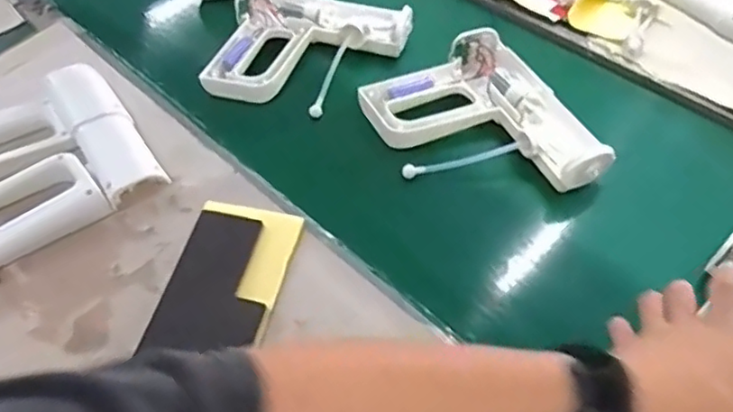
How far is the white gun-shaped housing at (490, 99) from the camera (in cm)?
65.2
